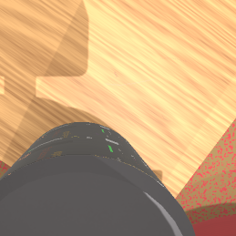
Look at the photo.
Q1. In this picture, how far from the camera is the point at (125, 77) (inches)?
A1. 8.0in.

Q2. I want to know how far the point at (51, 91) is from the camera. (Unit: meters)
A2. 0.199m.

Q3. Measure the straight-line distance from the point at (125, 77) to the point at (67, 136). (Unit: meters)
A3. 0.075m.

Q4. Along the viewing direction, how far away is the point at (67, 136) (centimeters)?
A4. 13.9cm.

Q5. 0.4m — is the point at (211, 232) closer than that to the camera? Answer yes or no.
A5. Yes.

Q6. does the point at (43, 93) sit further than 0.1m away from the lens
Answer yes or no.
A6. Yes.

